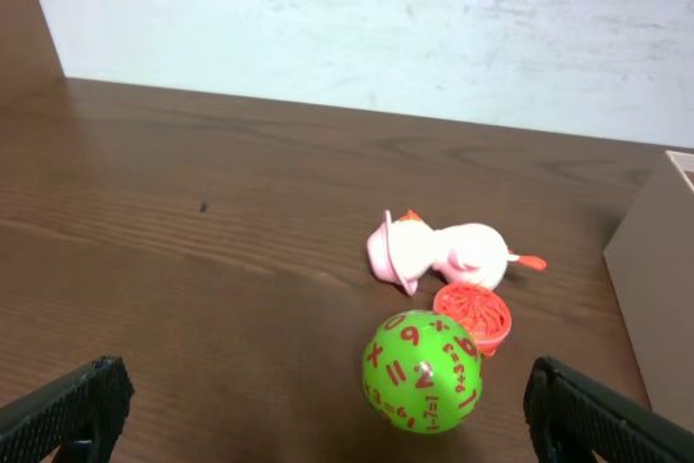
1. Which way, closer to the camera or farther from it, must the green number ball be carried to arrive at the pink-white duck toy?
farther
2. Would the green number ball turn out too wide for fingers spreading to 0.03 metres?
yes
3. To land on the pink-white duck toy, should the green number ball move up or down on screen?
up
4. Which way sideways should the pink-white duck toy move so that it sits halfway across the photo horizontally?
left
